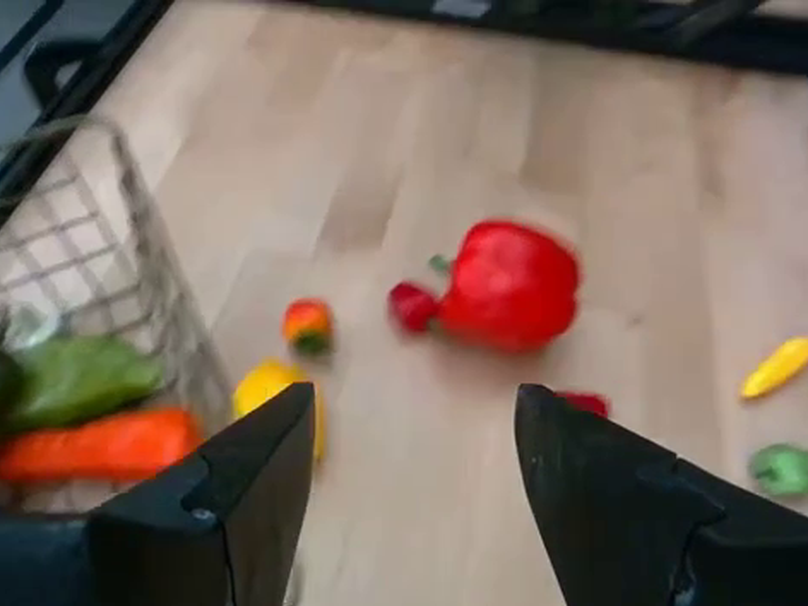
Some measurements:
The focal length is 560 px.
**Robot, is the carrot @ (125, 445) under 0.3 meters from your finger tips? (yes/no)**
Yes.

